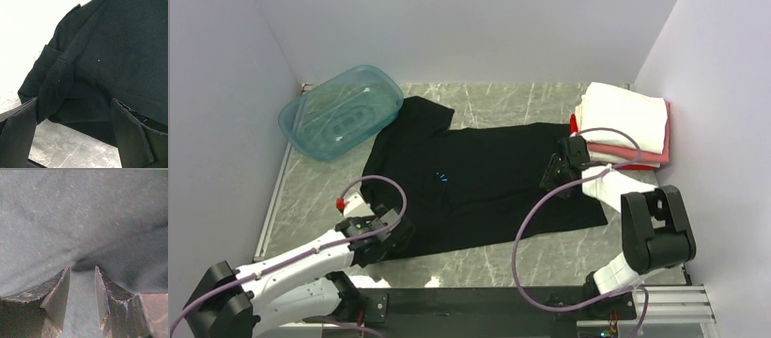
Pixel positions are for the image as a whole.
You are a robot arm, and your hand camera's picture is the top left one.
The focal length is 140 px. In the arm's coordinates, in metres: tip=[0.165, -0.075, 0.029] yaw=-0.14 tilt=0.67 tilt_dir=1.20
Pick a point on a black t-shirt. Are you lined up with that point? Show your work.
Black t-shirt: pixel (137, 52)
Spot straight below the gripper: (73, 96)
Error right in the image ≈ 0.078 m
Error up in the image ≈ 0.052 m
Image right, in the arm's axes = (cos(yaw), sin(yaw)) = (cos(-0.14), sin(-0.14)) = (0.990, -0.140)
Image up, in the arm's axes = (-sin(yaw), cos(yaw)) = (0.140, 0.990)
Move = error right × image right + error up × image up = 0.078 × (0.990, -0.140) + 0.052 × (0.140, 0.990) = (0.084, 0.041) m
New position = tip + move = (0.165, -0.075) + (0.084, 0.041) = (0.249, -0.034) m
Distance to move = √(0.084² + 0.041²) = 0.093 m
Lined up (within 0.02 m)? 0.093 ≥ 0.02, so no
